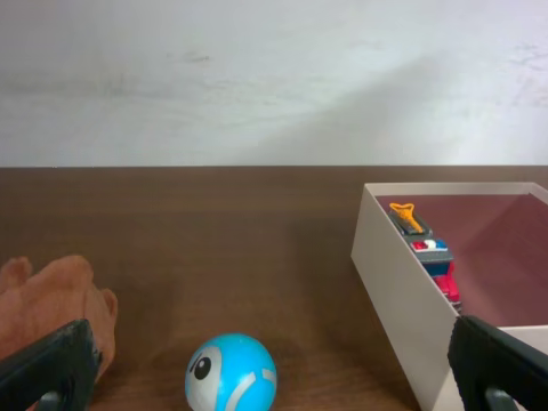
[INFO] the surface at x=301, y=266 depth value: 397 millimetres.
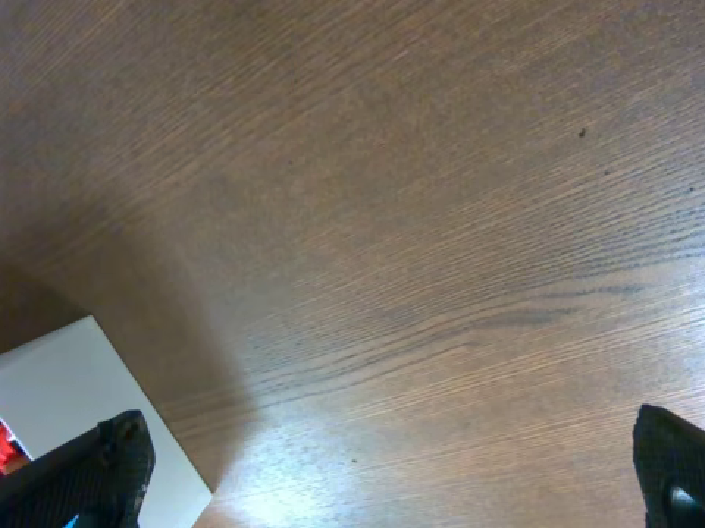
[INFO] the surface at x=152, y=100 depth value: 300 millimetres.
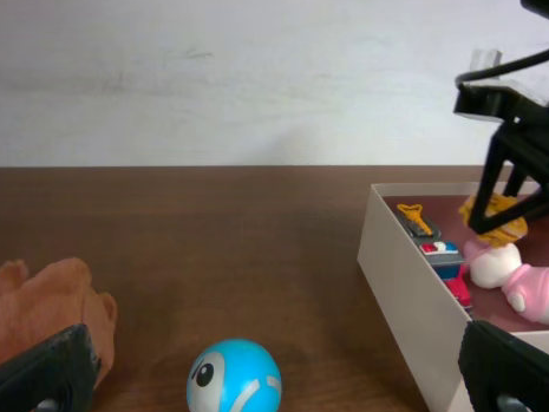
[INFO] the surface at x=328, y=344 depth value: 314 millimetres.
